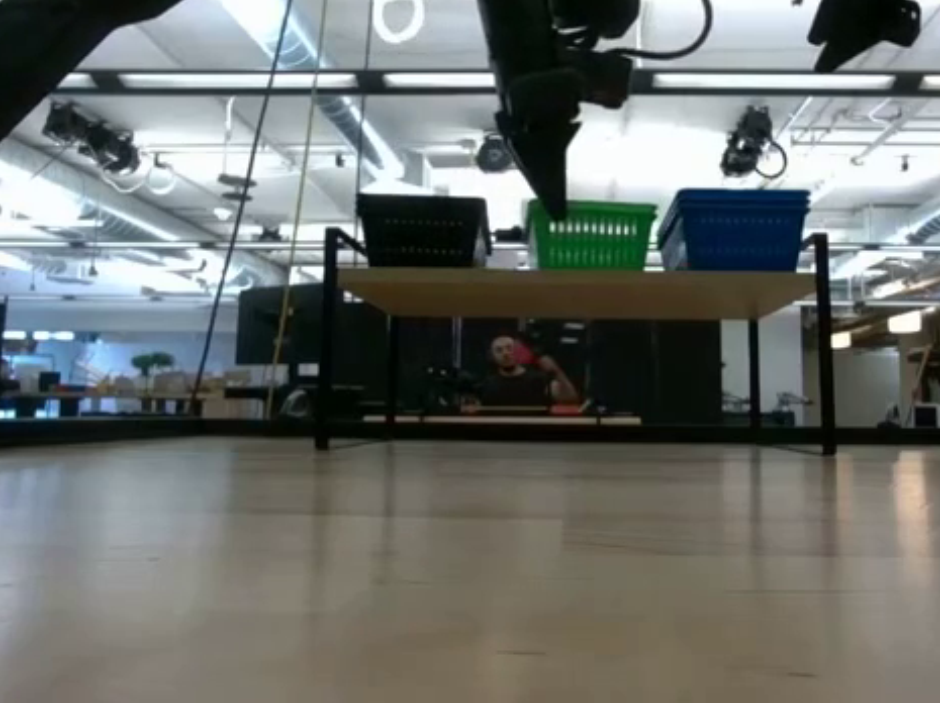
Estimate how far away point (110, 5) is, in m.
0.435
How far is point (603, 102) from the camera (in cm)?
57.1
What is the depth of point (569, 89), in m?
0.463
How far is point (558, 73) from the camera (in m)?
0.461
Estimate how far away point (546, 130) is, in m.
0.518
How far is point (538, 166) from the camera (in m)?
0.542
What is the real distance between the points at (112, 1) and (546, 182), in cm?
31.9
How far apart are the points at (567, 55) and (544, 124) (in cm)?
5.9
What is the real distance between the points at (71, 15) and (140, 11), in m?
0.053
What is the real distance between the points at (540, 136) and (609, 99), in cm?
8.3
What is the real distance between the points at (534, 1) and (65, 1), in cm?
31.4
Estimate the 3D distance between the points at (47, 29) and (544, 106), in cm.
31.5
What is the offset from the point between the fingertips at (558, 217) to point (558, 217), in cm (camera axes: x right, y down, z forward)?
0.0, 0.1, -0.6
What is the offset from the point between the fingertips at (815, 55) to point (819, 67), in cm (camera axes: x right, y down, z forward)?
0.9, 0.3, 1.6
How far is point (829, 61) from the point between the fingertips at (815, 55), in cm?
2.1
